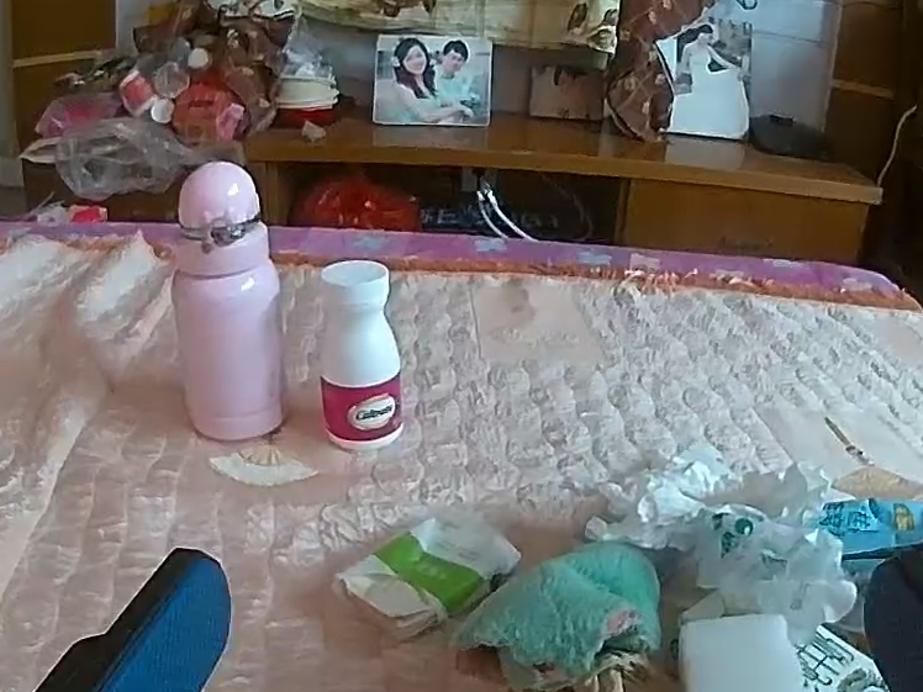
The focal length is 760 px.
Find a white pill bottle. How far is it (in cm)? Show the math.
Position in the image: (358, 358)
Edge pixels: (359, 260), (359, 448)
Apparent size = 448 − 260 = 188 px
Actual size ≈ 11.2 cm
Depth = focal length × actual size / apparent size = 760 × 11.2 / 188 = 45.3 cm
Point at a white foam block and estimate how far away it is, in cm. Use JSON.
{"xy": [738, 691], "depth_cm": 24.0}
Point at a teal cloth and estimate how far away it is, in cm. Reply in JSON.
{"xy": [571, 598], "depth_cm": 25.1}
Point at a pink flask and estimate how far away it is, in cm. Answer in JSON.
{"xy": [226, 302], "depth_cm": 40.6}
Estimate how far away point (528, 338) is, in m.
0.609
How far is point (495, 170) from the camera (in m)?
1.541
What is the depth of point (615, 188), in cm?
152.9
